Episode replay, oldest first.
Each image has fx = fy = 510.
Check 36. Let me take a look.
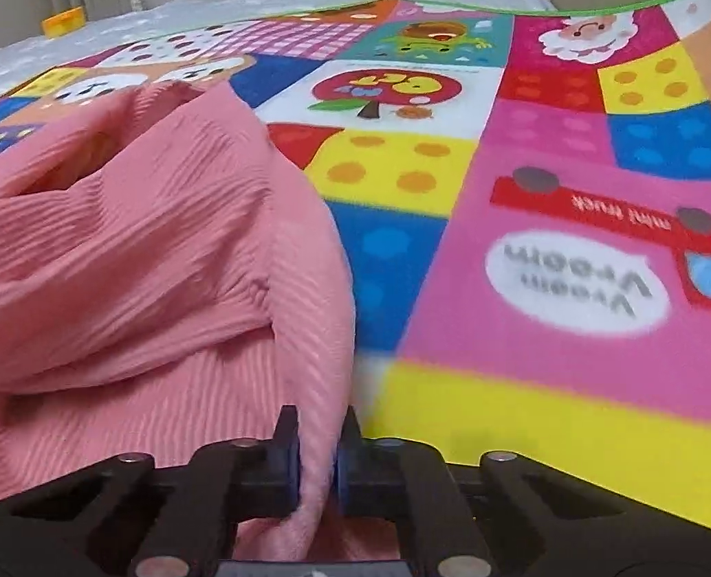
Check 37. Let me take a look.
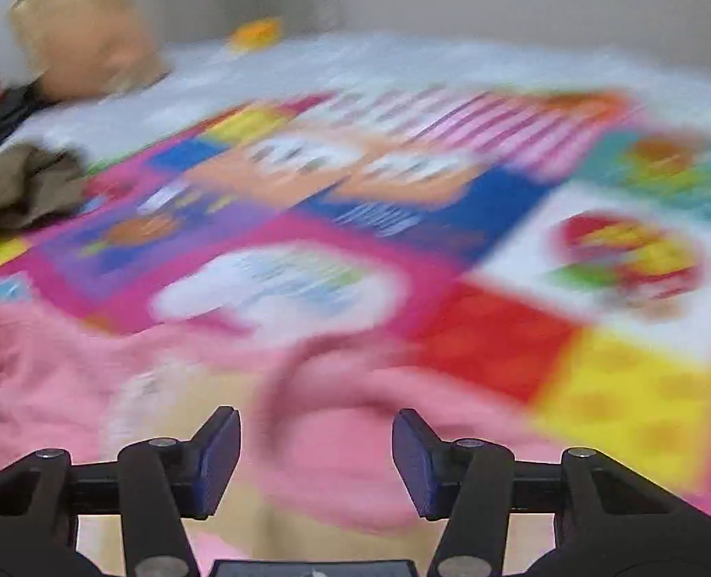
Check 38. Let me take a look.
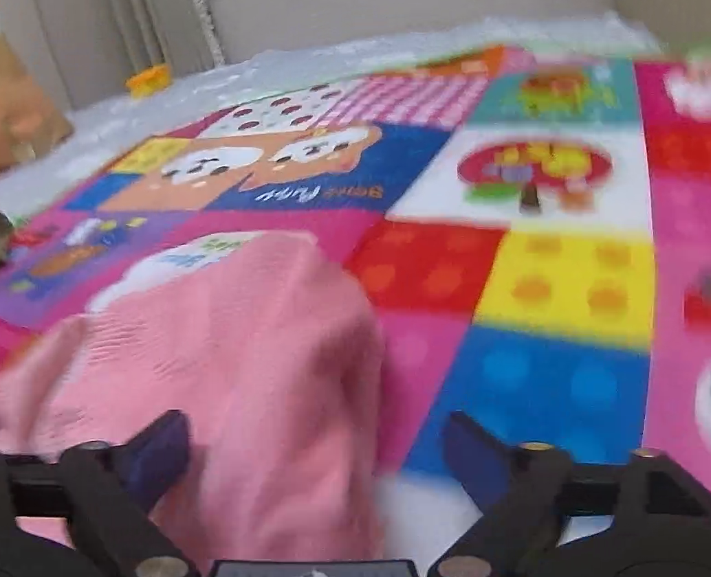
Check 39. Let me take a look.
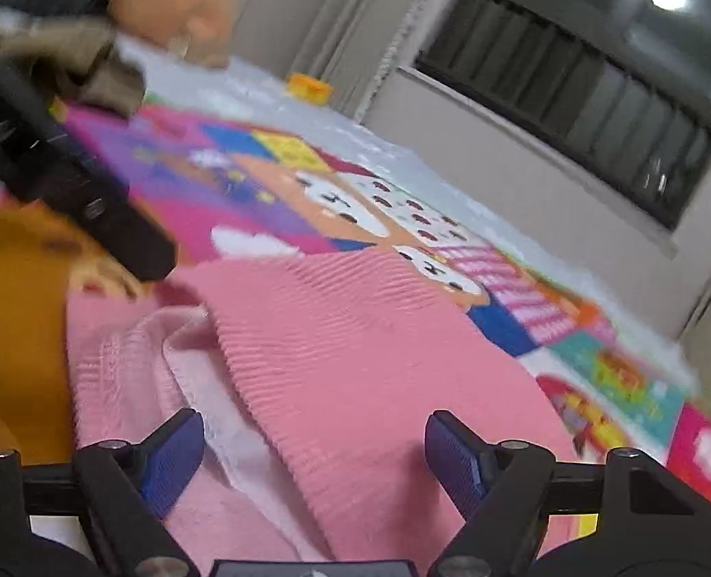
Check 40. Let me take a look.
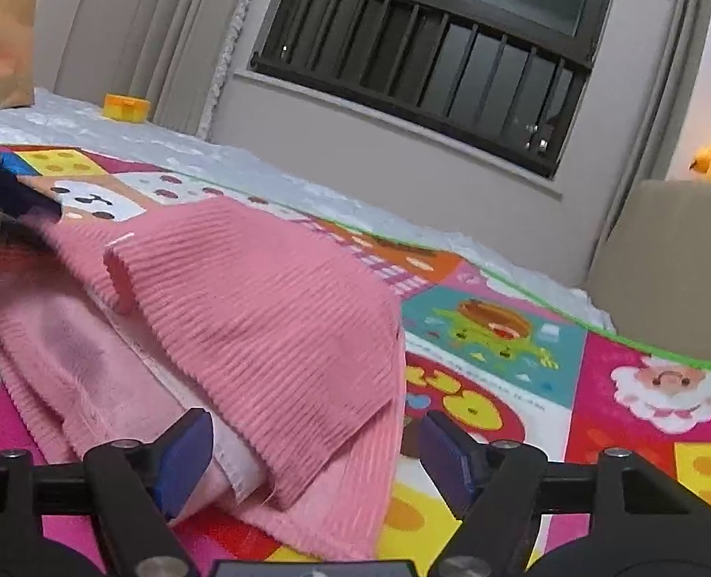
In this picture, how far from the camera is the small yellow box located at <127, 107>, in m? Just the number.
1.083
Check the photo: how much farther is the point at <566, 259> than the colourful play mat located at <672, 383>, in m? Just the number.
1.459
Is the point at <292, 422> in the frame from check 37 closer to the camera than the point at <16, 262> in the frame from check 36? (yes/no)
No.
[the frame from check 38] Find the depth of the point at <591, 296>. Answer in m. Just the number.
0.251
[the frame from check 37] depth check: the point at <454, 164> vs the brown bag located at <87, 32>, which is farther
brown bag located at <87, 32>
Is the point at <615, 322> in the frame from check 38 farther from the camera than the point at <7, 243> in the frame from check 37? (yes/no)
No.
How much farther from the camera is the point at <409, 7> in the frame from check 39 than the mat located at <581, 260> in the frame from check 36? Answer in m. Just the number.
1.745
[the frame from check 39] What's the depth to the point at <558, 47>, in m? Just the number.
1.906
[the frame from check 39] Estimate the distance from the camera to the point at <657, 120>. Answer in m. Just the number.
1.805
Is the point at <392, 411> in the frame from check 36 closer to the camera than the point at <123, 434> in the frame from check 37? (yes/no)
Yes.
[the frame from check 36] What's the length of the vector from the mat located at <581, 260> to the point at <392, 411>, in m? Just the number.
0.122
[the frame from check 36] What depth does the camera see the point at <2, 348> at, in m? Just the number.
0.123
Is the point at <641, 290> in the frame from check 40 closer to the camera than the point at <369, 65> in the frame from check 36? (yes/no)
No.
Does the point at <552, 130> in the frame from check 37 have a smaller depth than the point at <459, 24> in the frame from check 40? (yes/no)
Yes.
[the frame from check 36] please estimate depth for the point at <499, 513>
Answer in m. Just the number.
0.077
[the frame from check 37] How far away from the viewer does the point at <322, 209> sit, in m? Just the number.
0.439
